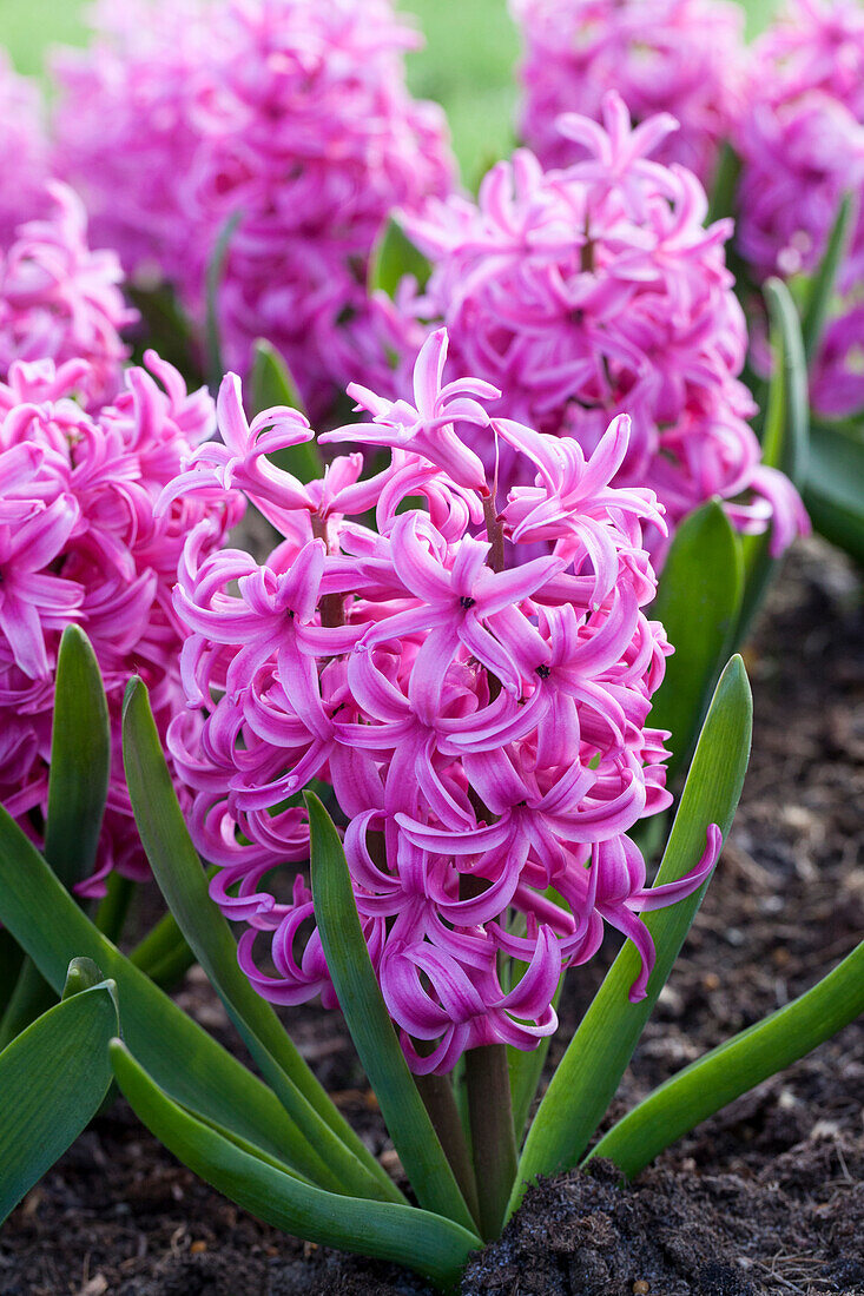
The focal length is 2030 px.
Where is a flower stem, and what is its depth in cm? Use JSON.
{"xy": [490, 1132], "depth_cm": 40.7}
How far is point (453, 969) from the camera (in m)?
0.367
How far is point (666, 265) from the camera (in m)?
0.473
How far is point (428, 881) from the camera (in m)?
0.367
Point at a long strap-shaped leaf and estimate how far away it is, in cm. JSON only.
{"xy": [666, 930], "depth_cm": 39.2}
